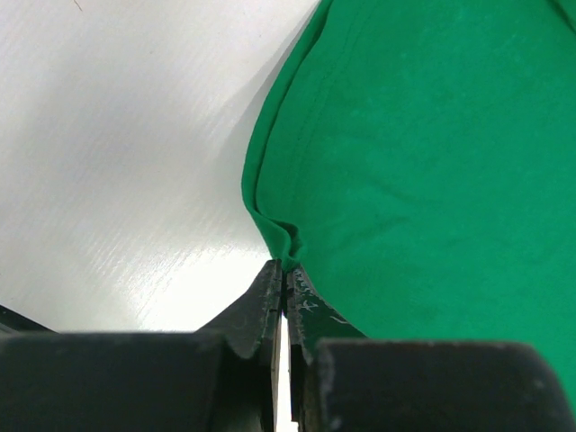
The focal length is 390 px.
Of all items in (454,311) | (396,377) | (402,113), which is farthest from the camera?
(454,311)

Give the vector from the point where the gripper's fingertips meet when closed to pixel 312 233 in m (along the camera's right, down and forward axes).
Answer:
(0.016, -0.010, 0.068)

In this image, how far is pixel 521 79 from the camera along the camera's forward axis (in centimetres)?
22.1

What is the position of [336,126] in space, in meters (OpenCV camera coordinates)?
(0.026, -0.048, 0.207)

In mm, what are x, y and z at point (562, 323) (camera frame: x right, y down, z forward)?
(196, 77, 270)

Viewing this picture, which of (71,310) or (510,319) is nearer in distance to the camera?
(71,310)

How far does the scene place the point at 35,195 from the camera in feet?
0.601

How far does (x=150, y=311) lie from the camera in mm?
208

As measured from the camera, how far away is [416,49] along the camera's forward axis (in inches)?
8.02

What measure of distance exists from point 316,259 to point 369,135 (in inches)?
2.97

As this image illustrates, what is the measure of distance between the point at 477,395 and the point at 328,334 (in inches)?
1.98

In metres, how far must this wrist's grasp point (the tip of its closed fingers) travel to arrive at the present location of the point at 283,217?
0.065

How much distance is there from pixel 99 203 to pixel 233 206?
66 millimetres

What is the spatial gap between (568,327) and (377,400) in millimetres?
317

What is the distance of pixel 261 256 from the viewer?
0.217 meters

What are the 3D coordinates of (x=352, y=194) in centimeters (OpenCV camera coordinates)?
(3.6, -1.2, 21.8)

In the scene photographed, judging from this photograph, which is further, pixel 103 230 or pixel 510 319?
pixel 510 319

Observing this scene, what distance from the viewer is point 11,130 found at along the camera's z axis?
0.175m

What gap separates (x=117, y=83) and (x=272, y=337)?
0.155 metres

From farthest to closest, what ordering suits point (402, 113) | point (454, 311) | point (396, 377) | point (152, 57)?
1. point (454, 311)
2. point (402, 113)
3. point (152, 57)
4. point (396, 377)

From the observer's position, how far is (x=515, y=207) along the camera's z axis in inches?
9.49

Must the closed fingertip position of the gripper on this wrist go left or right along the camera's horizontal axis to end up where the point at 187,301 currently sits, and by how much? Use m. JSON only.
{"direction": "left", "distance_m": 0.053}

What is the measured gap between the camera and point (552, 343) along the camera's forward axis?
27.2 centimetres

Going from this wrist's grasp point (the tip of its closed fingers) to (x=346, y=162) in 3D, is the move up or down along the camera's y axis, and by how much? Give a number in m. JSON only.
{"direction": "up", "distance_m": 0.049}

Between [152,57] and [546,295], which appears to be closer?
[152,57]

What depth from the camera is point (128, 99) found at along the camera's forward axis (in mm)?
183
